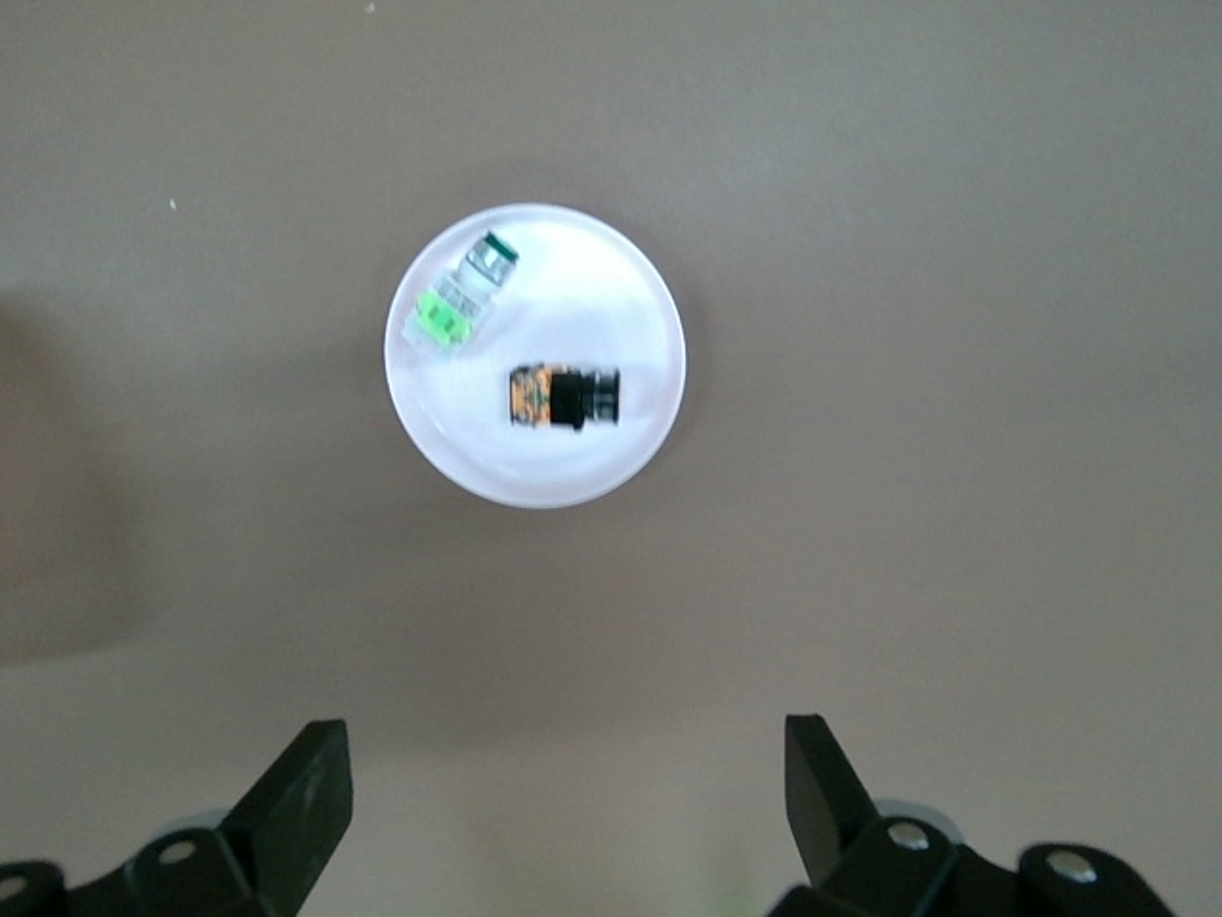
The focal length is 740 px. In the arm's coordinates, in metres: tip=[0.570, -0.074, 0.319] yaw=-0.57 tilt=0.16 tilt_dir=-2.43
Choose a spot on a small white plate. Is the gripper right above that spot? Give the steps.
Small white plate: pixel (583, 304)
Spot straight below the gripper: (615, 425)
Gap right in the picture ≈ -0.020 m
Gap up in the picture ≈ 0.072 m
Picture right, in the arm's axes = (cos(yaw), sin(yaw)) = (cos(-0.57), sin(-0.57)) = (0.842, -0.540)
Picture up, in the arm's axes = (-sin(yaw), cos(yaw)) = (0.540, 0.842)
Move = gap right × picture right + gap up × picture up = -0.020 × (0.842, -0.540) + 0.072 × (0.540, 0.842) = (0.022, 0.071) m
New position = tip + move = (0.570, -0.074) + (0.022, 0.071) = (0.592, -0.003) m
Distance to move = √(0.022² + 0.071²) = 0.074 m
Lined up (within 0.02 m)? 0.074 ≥ 0.02, so no
